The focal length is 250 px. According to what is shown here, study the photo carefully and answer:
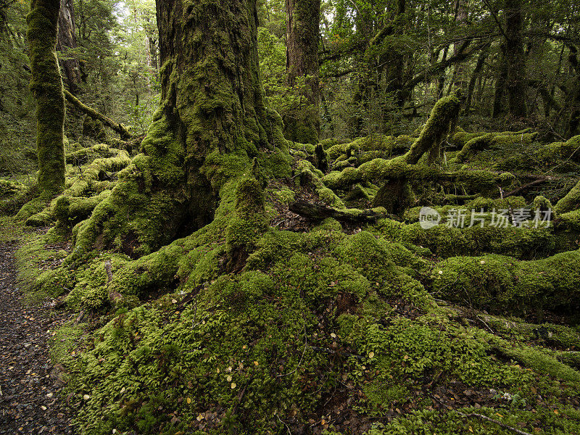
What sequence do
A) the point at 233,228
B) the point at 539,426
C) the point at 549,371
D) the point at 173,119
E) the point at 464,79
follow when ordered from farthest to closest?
the point at 464,79
the point at 173,119
the point at 233,228
the point at 549,371
the point at 539,426

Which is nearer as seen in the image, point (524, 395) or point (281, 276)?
point (524, 395)

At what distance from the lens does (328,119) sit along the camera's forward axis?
46.2 feet

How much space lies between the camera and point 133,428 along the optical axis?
2.40m

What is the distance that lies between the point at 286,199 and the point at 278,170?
1001mm

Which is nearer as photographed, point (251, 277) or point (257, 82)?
point (251, 277)

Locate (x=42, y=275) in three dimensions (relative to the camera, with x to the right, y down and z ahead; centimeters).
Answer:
(-467, 110, 471)

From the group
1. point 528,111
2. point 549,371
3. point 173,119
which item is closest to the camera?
point 549,371

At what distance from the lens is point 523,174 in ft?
20.6

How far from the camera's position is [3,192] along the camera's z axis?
9555mm

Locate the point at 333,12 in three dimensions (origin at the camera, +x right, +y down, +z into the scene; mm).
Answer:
(2895, -13520, 16484)

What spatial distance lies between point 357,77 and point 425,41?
9.29ft

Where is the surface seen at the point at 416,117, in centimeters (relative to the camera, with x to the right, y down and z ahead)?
(635, -504, 1253)

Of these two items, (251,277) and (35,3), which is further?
(35,3)

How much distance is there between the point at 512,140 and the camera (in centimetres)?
826

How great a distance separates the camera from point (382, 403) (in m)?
2.41

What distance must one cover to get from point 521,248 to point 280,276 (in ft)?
12.8

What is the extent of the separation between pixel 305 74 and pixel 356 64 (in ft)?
11.8

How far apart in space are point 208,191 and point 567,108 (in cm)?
1746

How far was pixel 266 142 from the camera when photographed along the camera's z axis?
600 centimetres

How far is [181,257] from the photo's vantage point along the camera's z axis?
3992mm

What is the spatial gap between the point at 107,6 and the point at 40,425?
1014 inches

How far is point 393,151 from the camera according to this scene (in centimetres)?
901
